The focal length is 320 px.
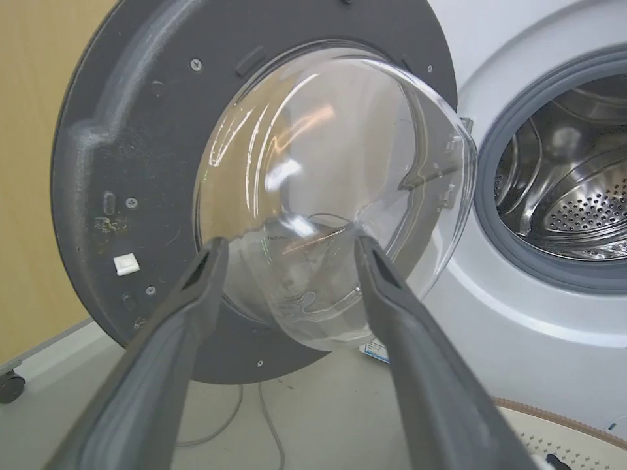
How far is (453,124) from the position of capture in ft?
0.95

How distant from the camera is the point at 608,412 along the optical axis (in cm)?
52.9

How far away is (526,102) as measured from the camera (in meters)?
0.43

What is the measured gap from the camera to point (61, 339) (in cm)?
70.5

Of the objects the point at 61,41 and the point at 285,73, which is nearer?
the point at 285,73

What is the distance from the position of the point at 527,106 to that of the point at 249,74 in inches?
15.58

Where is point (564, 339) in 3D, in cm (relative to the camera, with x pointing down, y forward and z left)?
(16.7, 51.8, -40.2)

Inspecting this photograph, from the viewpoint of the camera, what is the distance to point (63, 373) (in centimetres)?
69.7

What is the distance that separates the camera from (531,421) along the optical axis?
493 millimetres

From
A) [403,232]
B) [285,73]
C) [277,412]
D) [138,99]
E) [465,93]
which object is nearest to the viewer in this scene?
[138,99]

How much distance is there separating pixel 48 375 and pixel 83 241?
72.6cm

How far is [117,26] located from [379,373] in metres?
0.76

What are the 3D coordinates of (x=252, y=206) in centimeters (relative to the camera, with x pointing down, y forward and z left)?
(-2.2, 24.8, 4.8)

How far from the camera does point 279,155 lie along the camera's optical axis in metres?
0.25

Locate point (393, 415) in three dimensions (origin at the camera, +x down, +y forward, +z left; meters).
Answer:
(0.360, 0.645, -0.159)

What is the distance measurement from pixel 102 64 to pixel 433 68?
1.076 feet

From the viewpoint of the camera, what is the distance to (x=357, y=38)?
287mm

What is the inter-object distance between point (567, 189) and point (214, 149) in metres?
0.86

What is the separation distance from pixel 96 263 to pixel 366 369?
0.66 meters

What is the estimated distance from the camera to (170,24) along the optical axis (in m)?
0.20

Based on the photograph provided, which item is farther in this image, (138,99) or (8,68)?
(8,68)

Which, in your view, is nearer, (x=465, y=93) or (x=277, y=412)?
(x=465, y=93)

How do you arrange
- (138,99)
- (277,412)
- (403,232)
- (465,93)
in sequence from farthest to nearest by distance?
(277,412) > (465,93) > (403,232) > (138,99)
